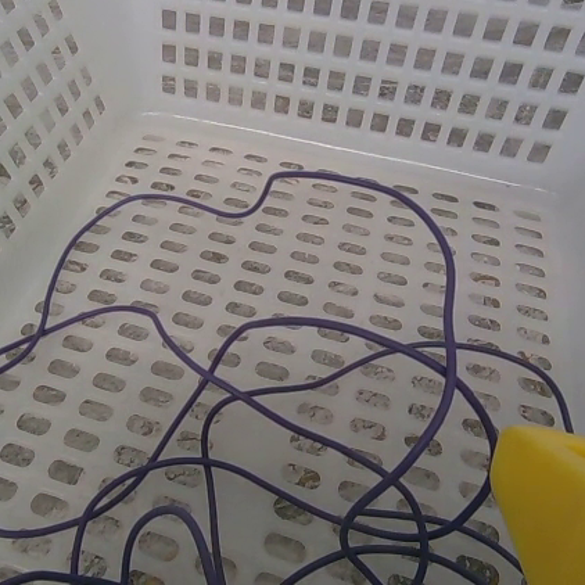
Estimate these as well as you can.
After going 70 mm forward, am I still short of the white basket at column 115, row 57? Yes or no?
yes

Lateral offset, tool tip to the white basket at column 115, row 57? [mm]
44 mm to the left, approximately.

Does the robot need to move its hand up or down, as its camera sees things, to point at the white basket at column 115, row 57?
Head up to aim at the white basket at column 115, row 57.

